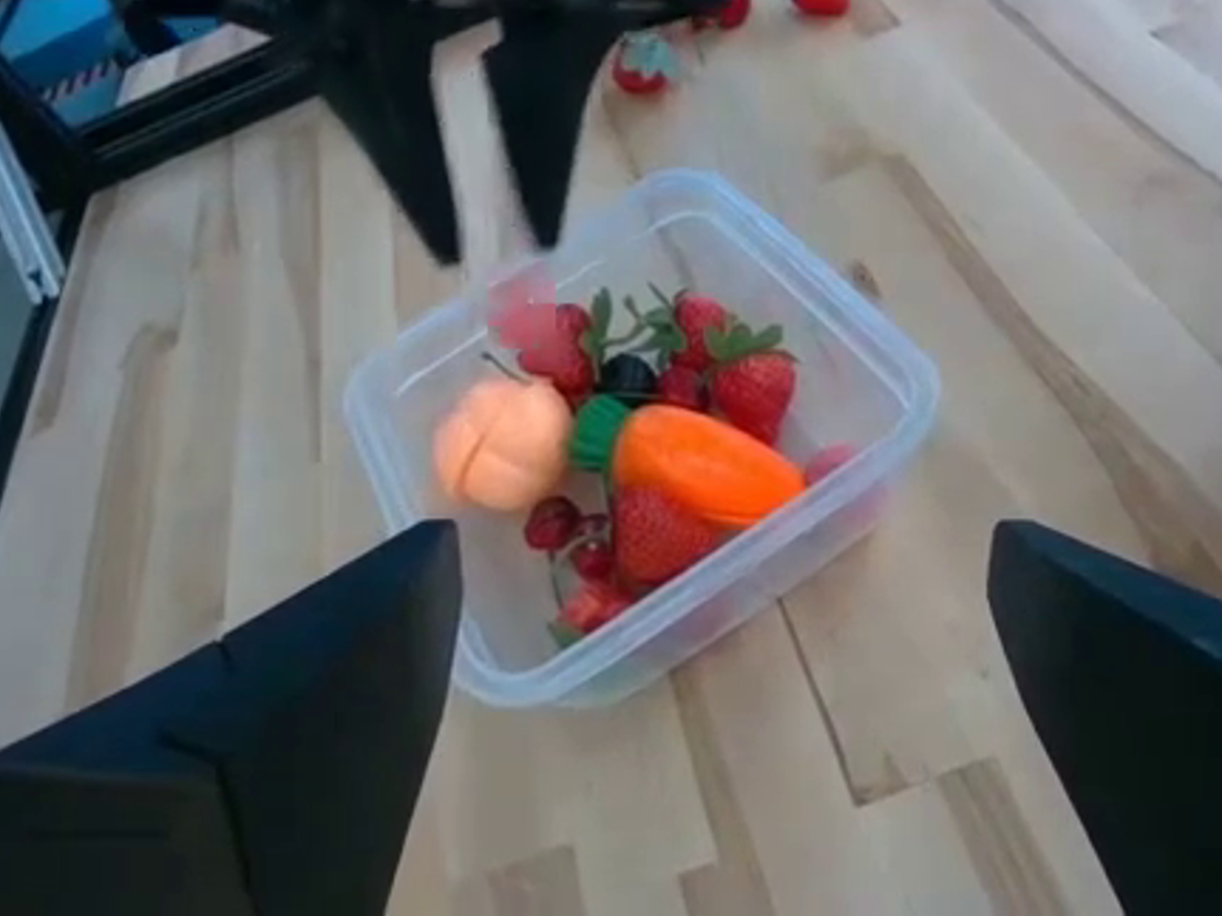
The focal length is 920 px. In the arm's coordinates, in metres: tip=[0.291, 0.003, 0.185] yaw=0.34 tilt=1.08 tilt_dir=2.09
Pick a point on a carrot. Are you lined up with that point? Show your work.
Carrot: at (664, 449)
Spot straight below the gripper: (924, 904)
Error right in the picture: about -0.062 m
Error up in the picture: about 0.140 m
Picture right, in the arm's axes = (cos(yaw), sin(yaw)) = (cos(0.34), sin(0.34)) = (0.943, 0.333)
Picture up, in the arm's axes = (-sin(yaw), cos(yaw)) = (-0.333, 0.943)
Move = error right * picture right + error up * picture up = -0.062 * (0.943, 0.333) + 0.140 * (-0.333, 0.943) = (-0.105, 0.111) m
Goal = tip + move = (0.291, 0.003) + (-0.105, 0.111) = (0.186, 0.114) m
Distance to move = sqrt((-0.105)^2 + 0.111^2) = 0.153 m
Lined up (within 0.02 m)? 0.153 >= 0.02, so no
